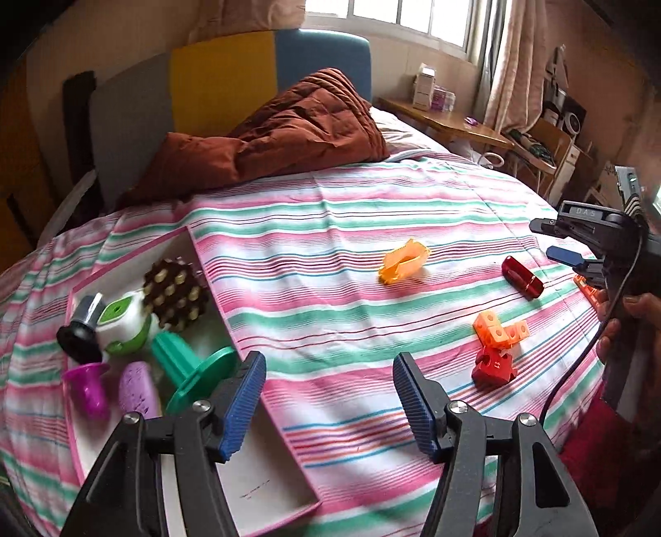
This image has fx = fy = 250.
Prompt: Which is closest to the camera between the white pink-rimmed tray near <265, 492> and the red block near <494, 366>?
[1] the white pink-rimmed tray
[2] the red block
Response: [1]

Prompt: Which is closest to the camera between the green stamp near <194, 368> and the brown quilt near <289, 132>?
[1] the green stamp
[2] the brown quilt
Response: [1]

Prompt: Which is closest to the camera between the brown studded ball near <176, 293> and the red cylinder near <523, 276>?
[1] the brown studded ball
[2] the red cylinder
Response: [1]

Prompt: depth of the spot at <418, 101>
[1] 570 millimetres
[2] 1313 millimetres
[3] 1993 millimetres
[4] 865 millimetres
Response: [4]

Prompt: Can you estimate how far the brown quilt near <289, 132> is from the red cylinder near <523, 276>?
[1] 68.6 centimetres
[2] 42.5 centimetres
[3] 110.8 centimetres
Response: [2]

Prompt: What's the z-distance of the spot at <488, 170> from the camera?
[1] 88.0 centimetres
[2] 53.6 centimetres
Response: [2]

